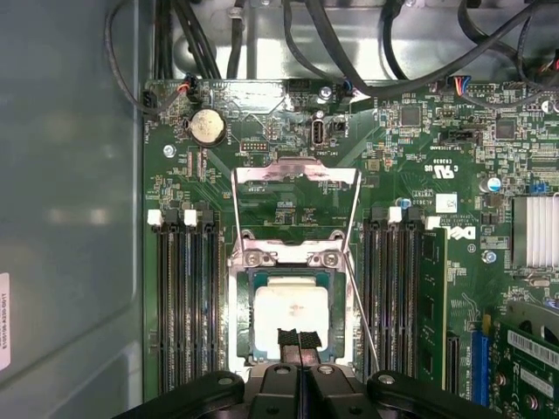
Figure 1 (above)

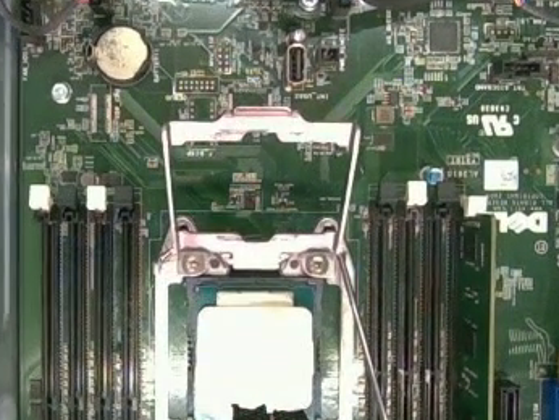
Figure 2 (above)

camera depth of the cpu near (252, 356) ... 24.0 centimetres.
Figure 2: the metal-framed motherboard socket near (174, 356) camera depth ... 24.6 centimetres.
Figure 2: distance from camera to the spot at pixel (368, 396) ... 25.2 centimetres.
